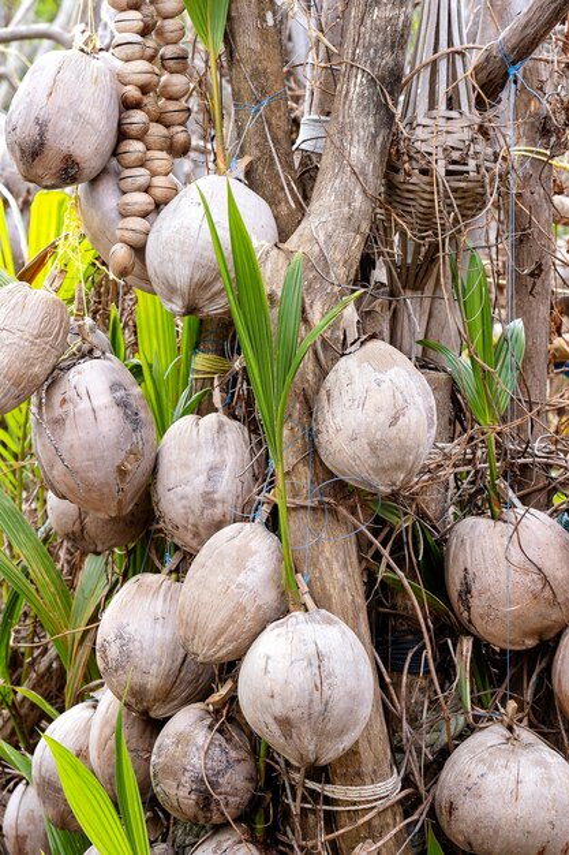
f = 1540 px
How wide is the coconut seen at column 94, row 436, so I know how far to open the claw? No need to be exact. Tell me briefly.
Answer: I'd put it at 0.2 m.
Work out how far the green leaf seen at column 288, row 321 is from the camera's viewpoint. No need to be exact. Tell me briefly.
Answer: 2.3 m from the camera.
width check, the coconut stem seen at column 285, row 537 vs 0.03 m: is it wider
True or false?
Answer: False
